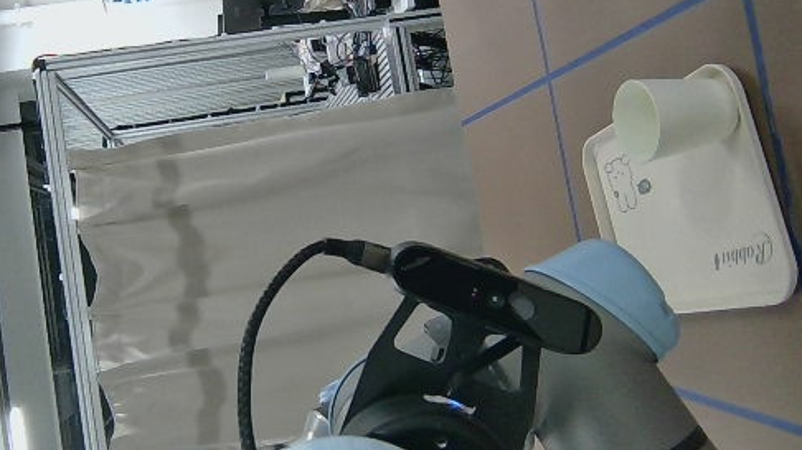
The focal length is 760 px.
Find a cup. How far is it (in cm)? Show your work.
Pixel: (667, 117)
Endpoints: (674, 80), (676, 152)
Size in pixels = √((676 - 674)² + (152 - 80)²) = 72 px
Physical size ≈ 6.5 cm
Distance = focal length × physical size / size in pixels = 760 × 6.5 / 72 = 68.6 cm
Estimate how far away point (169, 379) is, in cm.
196.1
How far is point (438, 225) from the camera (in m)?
2.015
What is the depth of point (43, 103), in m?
2.028
